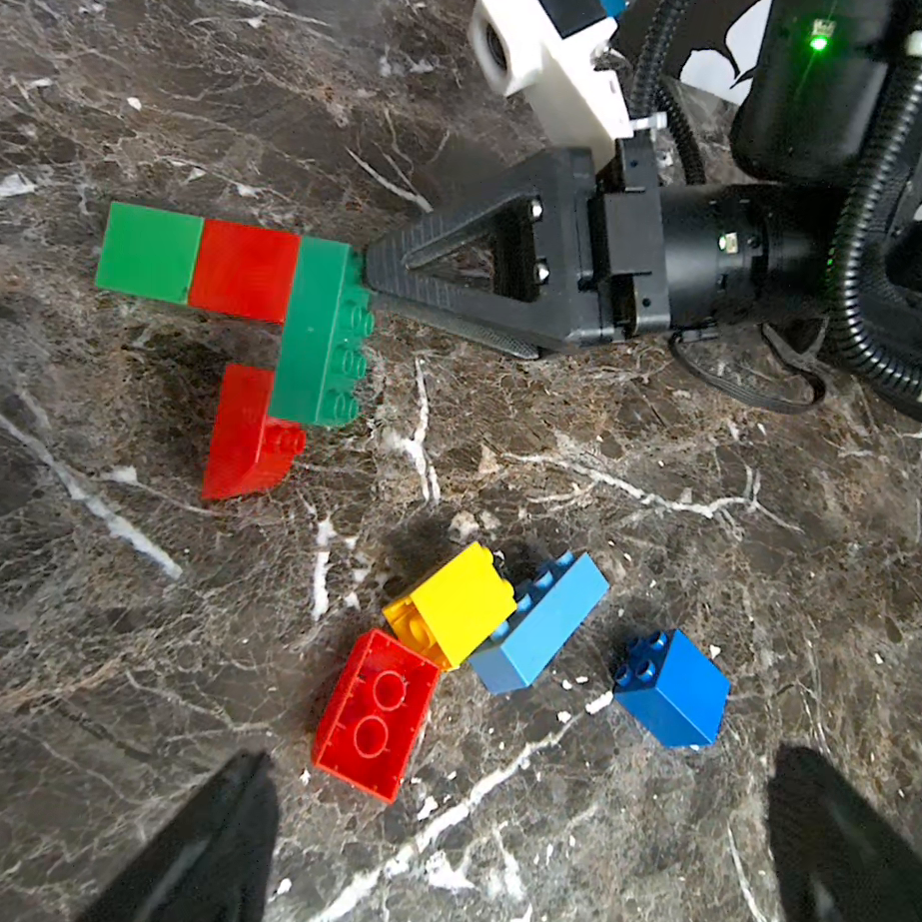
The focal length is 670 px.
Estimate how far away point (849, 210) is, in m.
0.234
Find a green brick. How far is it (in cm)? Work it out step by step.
Pixel: (322, 334)
Opposite edges: (283, 326), (363, 340)
Apparent size = √((363 - 283)² + (340 - 326)²) = 81 px
Physical size ≈ 2.8 cm
Depth = focal length × physical size / apparent size = 670 × 2.8 / 81 = 23.2 cm
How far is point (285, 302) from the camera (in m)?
0.237
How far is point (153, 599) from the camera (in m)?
0.244
